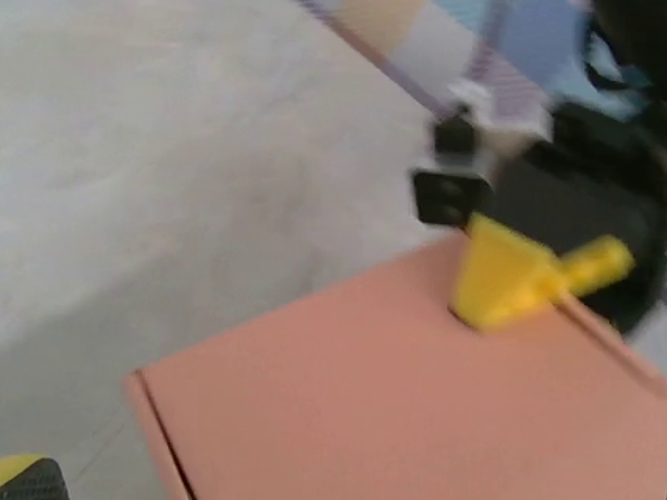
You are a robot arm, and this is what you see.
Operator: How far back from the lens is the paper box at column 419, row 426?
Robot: ~192 mm
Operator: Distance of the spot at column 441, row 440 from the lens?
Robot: ~188 mm
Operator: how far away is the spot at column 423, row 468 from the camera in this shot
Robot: ~181 mm
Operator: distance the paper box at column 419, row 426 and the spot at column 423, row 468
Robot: ~14 mm
